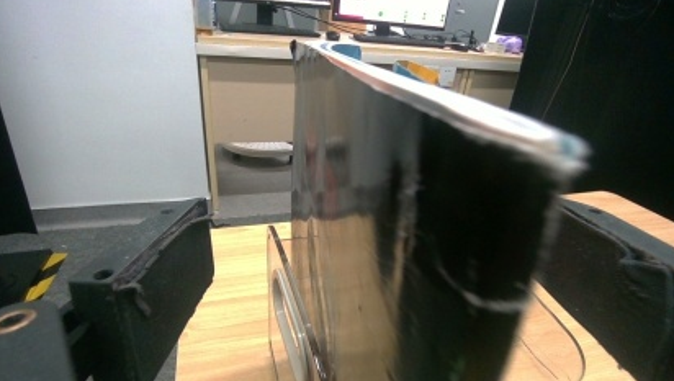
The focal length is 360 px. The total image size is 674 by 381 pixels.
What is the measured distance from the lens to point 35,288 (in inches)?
44.00

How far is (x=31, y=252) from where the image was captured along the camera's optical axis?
1234 mm

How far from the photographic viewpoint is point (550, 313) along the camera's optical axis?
15.65 inches

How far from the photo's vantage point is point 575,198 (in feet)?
2.228

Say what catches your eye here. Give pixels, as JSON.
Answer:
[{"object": "magazines", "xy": [413, 241]}]

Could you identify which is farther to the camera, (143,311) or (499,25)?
(499,25)

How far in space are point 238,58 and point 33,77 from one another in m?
0.672

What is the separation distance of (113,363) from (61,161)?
1.609 metres

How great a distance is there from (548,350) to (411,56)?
1382 millimetres

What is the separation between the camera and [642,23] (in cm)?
130.0

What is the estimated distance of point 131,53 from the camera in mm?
1214

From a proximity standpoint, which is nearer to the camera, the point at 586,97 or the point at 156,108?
the point at 156,108

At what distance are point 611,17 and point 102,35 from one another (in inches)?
71.90

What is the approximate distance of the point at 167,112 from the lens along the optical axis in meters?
1.340

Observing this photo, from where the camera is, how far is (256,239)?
0.466 m

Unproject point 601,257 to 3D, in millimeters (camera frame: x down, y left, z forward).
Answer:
(14, -54, 72)

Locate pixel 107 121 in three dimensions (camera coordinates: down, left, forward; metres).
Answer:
(-0.254, 0.848, 1.297)
